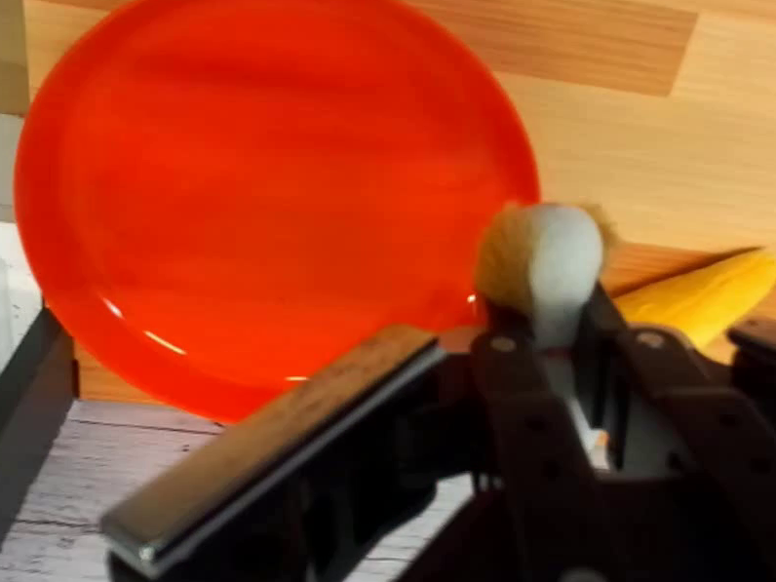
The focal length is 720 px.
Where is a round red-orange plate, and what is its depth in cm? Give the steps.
Pixel: (273, 158)
Endpoints: (36, 275), (492, 77)
Size in the image = sqrt((492 - 36)**2 + (275 - 77)**2) = 497 px
True size ~ 18.0 cm
Distance = focal length * true size / size in the image = 720 * 18.0 / 497 = 26.1 cm
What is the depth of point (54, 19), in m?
0.233
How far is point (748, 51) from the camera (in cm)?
24.6
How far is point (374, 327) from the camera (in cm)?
29.4
